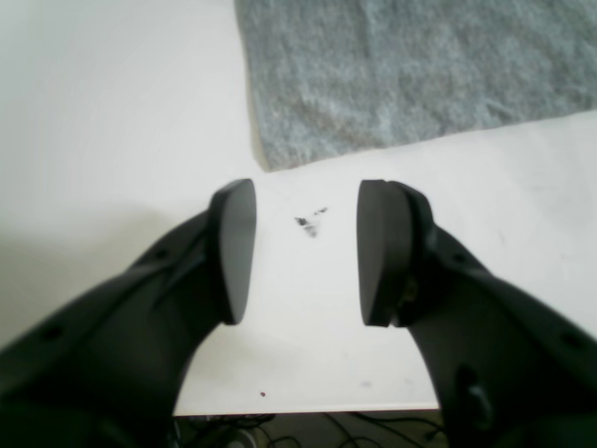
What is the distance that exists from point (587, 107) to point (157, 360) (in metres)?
0.20

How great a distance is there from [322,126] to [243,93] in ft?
0.18

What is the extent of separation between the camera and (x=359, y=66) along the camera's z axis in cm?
18.3

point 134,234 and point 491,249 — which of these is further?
point 134,234

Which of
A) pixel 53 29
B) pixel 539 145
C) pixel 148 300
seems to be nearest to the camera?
pixel 148 300

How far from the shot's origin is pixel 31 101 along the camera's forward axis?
243 millimetres

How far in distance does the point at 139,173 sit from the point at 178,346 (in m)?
0.16

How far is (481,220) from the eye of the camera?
0.16 metres

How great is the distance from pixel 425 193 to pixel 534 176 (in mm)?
50

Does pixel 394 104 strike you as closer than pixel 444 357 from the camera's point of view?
No

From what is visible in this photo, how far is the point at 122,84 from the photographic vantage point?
225mm

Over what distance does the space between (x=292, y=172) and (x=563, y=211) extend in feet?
0.44

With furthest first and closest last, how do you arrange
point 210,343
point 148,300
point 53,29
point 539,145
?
1. point 53,29
2. point 210,343
3. point 539,145
4. point 148,300

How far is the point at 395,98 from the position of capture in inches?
6.92

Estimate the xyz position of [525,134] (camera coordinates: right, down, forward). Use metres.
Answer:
(0.110, -0.044, 0.159)

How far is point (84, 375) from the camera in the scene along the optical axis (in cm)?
5.7

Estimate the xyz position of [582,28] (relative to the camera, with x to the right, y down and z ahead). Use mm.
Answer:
(138, -95, 157)

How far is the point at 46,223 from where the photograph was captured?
23.0 cm

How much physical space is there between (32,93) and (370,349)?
0.926 feet

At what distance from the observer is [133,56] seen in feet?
0.74

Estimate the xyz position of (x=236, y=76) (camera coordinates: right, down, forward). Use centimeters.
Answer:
(-3.7, -8.8, 20.3)

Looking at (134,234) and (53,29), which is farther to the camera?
(53,29)

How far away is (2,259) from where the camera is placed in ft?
0.78
